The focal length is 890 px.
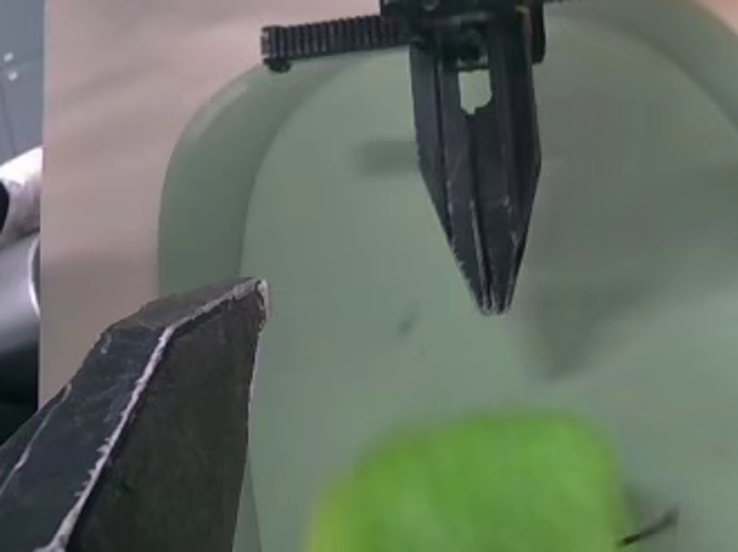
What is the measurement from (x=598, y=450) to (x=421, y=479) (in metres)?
0.047

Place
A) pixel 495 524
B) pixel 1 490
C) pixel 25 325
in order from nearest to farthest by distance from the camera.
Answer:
pixel 1 490 → pixel 495 524 → pixel 25 325

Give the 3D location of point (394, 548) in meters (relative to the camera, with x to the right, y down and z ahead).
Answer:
(0.006, 0.059, 0.199)

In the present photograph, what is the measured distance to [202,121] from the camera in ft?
1.024

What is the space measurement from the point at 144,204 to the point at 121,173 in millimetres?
17

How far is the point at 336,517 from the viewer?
0.214 metres

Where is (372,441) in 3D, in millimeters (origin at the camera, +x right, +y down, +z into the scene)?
(2, 45, 246)

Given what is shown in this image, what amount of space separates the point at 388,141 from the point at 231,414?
20.9cm

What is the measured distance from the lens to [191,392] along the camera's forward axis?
0.080 m

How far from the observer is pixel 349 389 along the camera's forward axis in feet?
0.835

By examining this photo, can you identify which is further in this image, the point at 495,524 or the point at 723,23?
the point at 723,23

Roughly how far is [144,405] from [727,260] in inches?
8.46

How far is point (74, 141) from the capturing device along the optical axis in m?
0.324

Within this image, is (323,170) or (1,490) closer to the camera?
(1,490)

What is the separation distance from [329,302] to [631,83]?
0.122 metres

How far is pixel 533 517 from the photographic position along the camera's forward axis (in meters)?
0.197

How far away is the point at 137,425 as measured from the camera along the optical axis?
7.0 centimetres

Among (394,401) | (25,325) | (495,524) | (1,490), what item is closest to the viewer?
(1,490)

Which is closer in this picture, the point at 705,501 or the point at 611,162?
the point at 705,501

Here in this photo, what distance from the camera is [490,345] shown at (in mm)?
251

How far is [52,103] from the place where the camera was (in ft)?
1.101

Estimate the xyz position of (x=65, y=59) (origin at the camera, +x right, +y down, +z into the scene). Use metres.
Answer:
(-0.113, -0.083, 0.346)

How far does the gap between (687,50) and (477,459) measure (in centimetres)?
16.4
